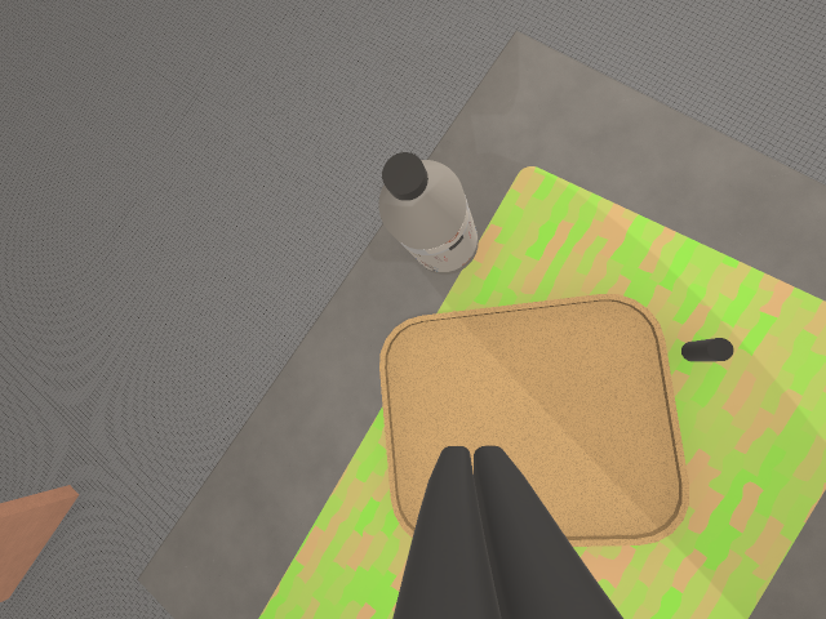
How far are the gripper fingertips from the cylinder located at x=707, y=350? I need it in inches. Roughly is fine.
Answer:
15
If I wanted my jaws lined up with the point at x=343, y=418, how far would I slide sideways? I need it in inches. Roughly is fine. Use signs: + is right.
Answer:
-4
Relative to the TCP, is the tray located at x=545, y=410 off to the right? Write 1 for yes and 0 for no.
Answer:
1
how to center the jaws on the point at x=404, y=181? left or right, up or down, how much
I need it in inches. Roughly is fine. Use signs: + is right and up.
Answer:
-1, 2
